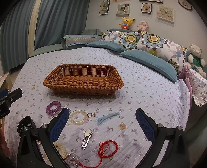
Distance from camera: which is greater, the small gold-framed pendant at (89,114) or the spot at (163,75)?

spot at (163,75)

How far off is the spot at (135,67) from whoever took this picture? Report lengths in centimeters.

60.3

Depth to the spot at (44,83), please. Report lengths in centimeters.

22.2

